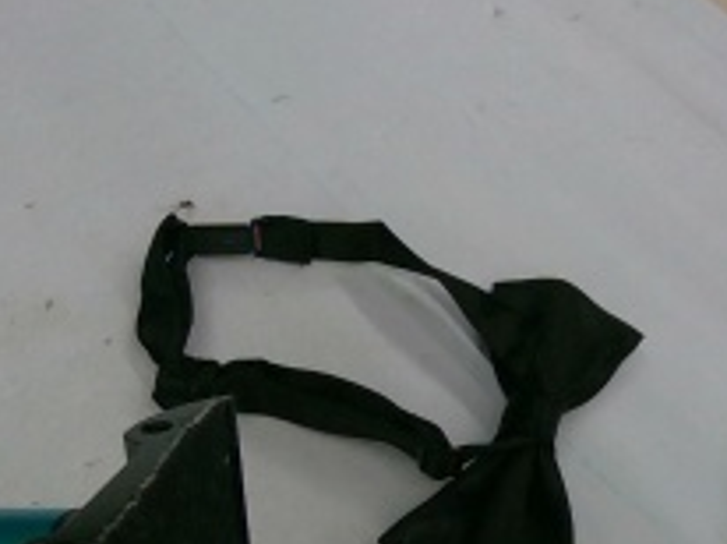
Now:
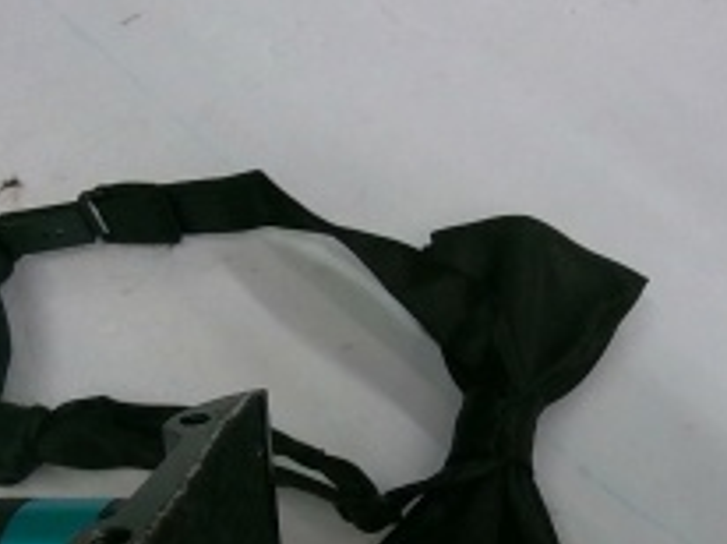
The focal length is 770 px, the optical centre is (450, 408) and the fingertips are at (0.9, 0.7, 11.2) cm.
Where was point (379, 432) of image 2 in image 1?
[443, 415]
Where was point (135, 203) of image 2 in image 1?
[289, 231]
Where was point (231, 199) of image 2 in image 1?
[356, 239]
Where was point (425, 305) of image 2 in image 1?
[491, 330]
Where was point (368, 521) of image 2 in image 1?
[439, 468]
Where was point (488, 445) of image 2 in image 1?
[528, 426]
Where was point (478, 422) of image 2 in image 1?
[521, 410]
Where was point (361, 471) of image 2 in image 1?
[441, 430]
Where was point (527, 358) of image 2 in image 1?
[558, 375]
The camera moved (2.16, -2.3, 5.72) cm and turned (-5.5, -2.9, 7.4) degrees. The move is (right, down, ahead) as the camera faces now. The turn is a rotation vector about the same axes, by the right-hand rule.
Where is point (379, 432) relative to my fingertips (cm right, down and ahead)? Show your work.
In image 1: (443, 415)
Lens distortion: small
Without the rotation = (443, 415) rotated by (5.5, 2.9, -7.4) degrees = (478, 339)
Parallax in x = 478 - 379 = 99 px
Pixels from centre = 478 - 450 = 28 px
Depth = (focal length * move right - pixels from centre * move ahead) / parallax = (770 * 2.16 - 28 * 5.72) / 99 = (1663.2 - 160.16) / 99 = 1503.04 / 99 = 15.2 cm
Right of the camera = (x - centre x) * depth / focal length = (379 - 450) * 15.2 / 770 = -1.4 cm
Down from the camera = (y - centre y) * depth / focal length = (432 - 408) * 15.2 / 770 = 0.5 cm
Offset = (right, down, depth) - fingertips = (-1.4, 0.5, 15.2) - (0.9, 0.7, 11.2) = (-2.3, -0.2, 4.0) cm
Between the fingers? no
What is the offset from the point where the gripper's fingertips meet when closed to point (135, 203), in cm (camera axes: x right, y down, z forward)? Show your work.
In image 1: (289, 231)
Lens distortion: small
Without the rotation = (289, 231) rotated by (5.5, 2.9, -7.4) degrees = (299, 174)
Parallax in x = 299 - 135 = 164 px
Pixels from centre = 299 - 450 = -151 px
Depth = (focal length * move right - pixels from centre * move ahead) / parallax = (770 * 2.16 - (-151) * 5.72) / 164 = (1663.2 - (-863.72)) / 164 = 2526.92 / 164 = 15.4 cm
Right of the camera = (x - centre x) * depth / focal length = (135 - 450) * 15.4 / 770 = -6.3 cm
Down from the camera = (y - centre y) * depth / focal length = (203 - 408) * 15.4 / 770 = -4.1 cm
Offset = (right, down, depth) - fingertips = (-6.3, -4.1, 15.4) - (0.9, 0.7, 11.2) = (-7.2, -4.8, 4.2) cm
Between the fingers? no
